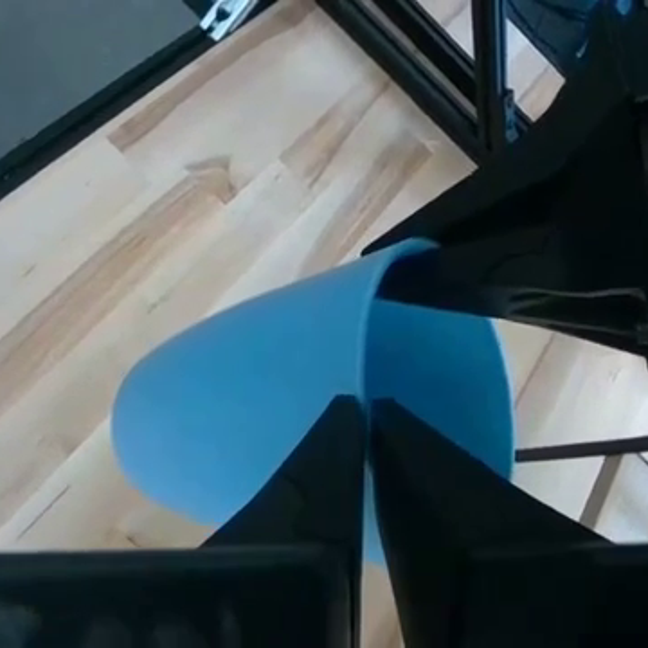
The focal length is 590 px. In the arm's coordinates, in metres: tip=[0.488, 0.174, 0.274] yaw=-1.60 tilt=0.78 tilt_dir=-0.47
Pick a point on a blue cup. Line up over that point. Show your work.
Blue cup: at (224, 396)
Spot straight below the gripper: (161, 492)
Gap right in the image: about -0.021 m (measured parallel to the ground, though from here the point appears right of the landing spot)
Gap up in the image: about 0.010 m
Image right, in the arm's axes = (cos(yaw), sin(yaw)) = (cos(-1.60), sin(-1.60)) = (-0.029, -1.000)
Image up, in the arm's axes = (-sin(yaw), cos(yaw)) = (1.000, -0.029)
Move = gap right * image right + gap up * image up = -0.021 * (-0.029, -1.000) + 0.010 * (1.000, -0.029) = (0.011, 0.021) m
New position = tip + move = (0.488, 0.174) + (0.011, 0.021) = (0.499, 0.195) m
Distance to move = sqrt(0.011^2 + 0.021^2) = 0.024 m
Already lined up (within 0.02 m)? 0.024 >= 0.02, so no
